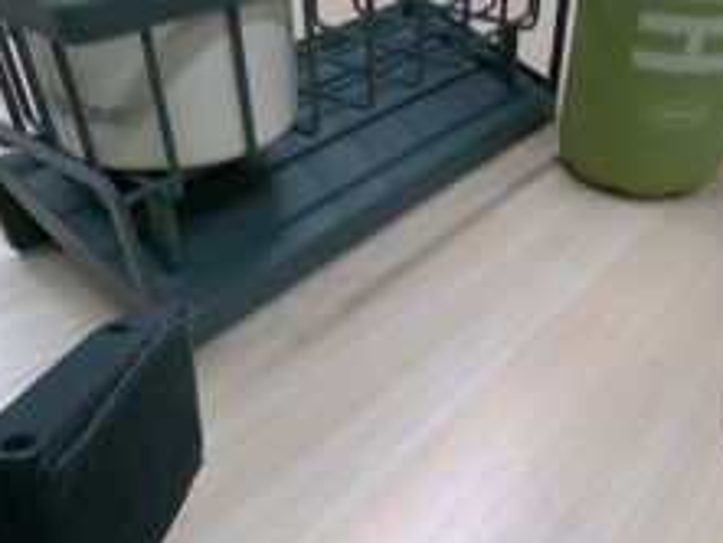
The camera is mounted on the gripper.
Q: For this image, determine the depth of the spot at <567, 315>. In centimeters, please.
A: approx. 22.5 cm
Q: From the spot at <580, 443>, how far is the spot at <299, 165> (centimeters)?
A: approx. 14.3 cm
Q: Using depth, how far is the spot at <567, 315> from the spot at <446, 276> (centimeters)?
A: approx. 4.3 cm
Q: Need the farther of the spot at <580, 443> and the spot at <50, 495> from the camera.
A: the spot at <580, 443>
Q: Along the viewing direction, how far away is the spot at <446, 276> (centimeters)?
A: approx. 24.4 cm
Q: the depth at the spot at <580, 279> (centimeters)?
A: approx. 24.0 cm
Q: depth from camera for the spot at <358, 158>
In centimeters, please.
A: approx. 27.5 cm
